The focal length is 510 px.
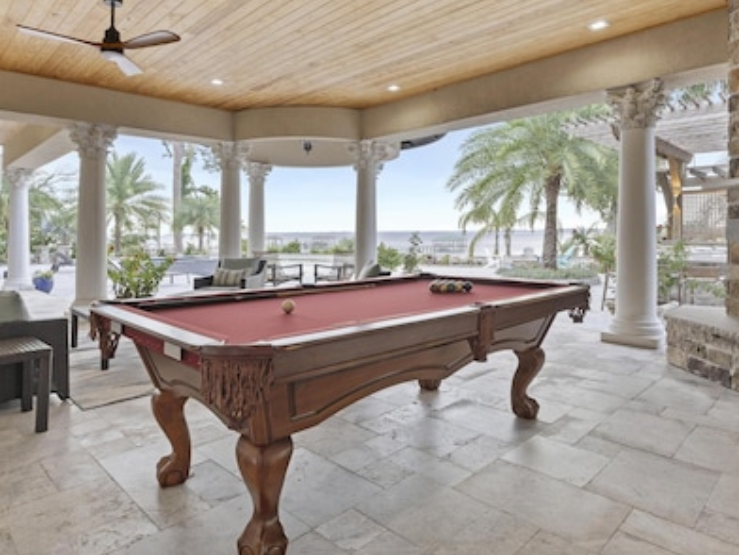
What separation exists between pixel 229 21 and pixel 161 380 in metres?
3.66

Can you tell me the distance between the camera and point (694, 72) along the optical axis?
5.01m

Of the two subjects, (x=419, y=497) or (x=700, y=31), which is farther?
(x=700, y=31)

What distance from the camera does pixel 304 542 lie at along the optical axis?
2.27 meters

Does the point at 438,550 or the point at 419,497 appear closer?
the point at 438,550

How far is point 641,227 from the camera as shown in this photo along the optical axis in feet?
18.8

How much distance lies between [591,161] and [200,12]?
900 cm

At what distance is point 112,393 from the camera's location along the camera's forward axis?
4.18m

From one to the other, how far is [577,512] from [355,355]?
1.32 m

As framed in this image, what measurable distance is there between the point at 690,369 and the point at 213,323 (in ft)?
14.1

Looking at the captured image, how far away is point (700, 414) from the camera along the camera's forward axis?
3.75 metres

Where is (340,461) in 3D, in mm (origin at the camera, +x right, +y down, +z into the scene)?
(-173, 1041, 3025)

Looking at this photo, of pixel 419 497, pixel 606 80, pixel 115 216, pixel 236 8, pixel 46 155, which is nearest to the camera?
pixel 419 497

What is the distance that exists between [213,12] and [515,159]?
27.2 feet

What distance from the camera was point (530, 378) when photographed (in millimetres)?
3659

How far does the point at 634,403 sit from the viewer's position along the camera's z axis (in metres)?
4.00

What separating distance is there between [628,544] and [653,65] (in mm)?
4760

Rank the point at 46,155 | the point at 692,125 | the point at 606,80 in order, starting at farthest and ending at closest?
the point at 46,155
the point at 692,125
the point at 606,80

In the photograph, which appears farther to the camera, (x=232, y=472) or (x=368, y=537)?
(x=232, y=472)

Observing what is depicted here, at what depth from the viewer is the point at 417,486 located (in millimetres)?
2744

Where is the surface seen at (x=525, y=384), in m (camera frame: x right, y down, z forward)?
(1.08, 0.73, 3.66)

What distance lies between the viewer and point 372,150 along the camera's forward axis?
865cm

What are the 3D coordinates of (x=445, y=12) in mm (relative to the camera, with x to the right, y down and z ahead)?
(715, -2508, 4617)
